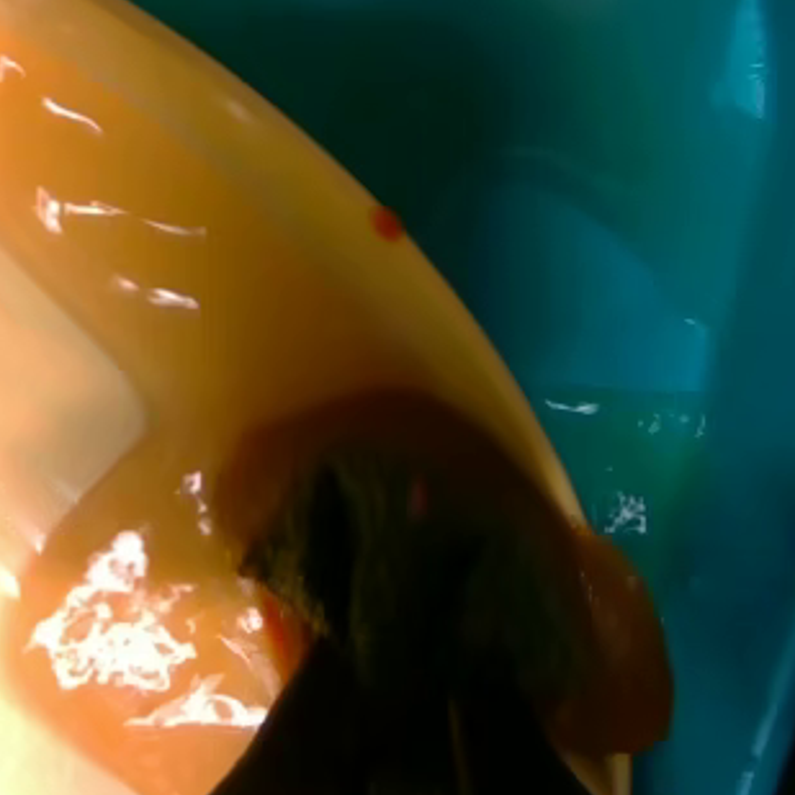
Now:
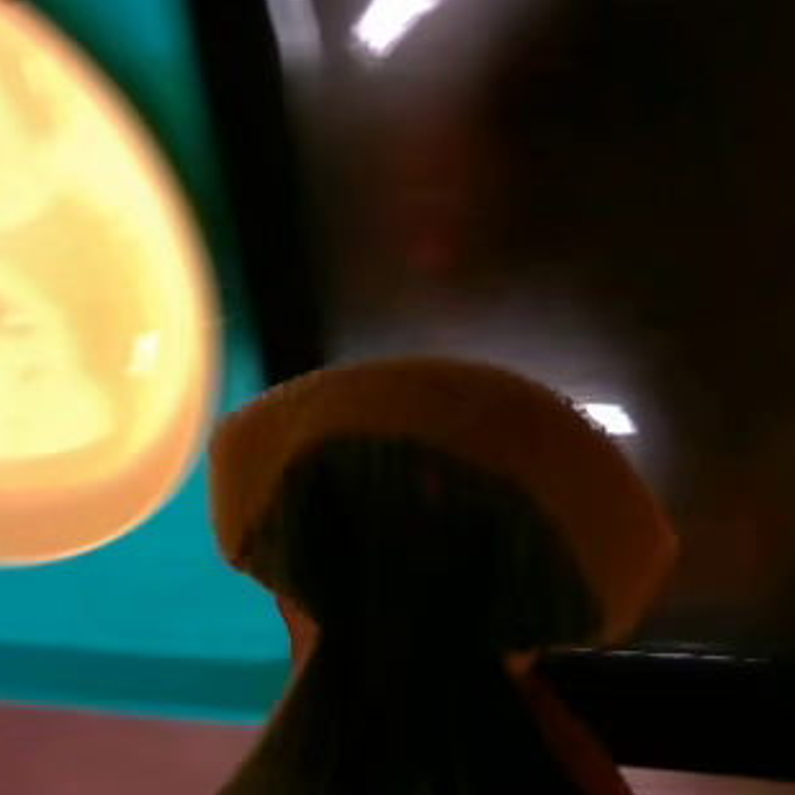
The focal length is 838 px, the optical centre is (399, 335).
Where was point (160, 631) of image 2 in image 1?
out of view
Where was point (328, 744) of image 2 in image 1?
on the gripper
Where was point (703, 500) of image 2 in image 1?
out of view
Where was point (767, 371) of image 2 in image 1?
out of view
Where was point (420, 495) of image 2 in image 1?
moved
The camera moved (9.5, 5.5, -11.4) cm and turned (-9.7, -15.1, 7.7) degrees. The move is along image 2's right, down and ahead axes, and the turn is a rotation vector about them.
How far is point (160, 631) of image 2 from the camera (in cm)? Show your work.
In image 1: out of view, so can't triangulate
Estimated depth ≈ 30.0 cm
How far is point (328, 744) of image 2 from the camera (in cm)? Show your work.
In image 1: it moves with the camera, so can't triangulate
Estimated depth ≈ 6.3 cm
